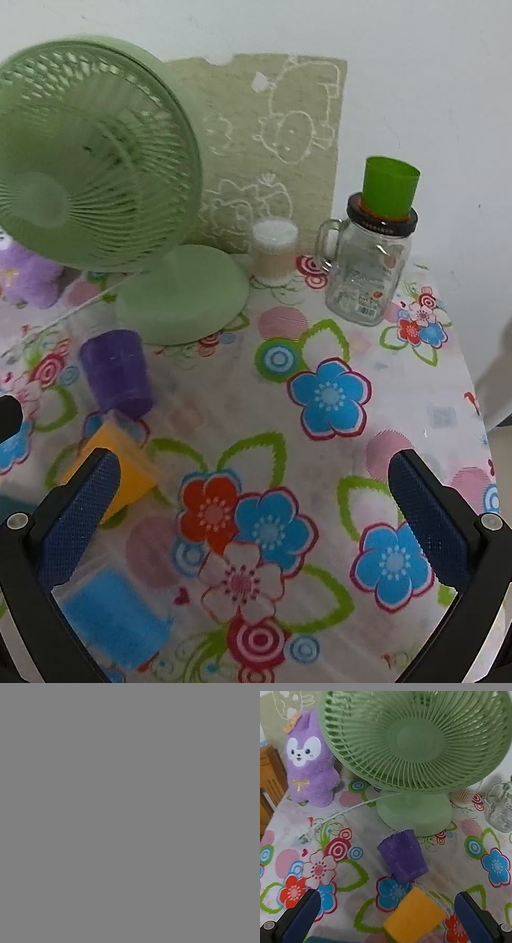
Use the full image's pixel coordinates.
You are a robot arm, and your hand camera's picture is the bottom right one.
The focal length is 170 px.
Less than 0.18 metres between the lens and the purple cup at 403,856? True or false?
False.
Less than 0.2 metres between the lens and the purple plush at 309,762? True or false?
False.
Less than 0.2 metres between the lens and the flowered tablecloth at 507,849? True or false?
False.
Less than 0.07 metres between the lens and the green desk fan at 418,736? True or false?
False.
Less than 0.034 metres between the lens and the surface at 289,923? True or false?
False.
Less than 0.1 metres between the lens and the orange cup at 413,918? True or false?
False.
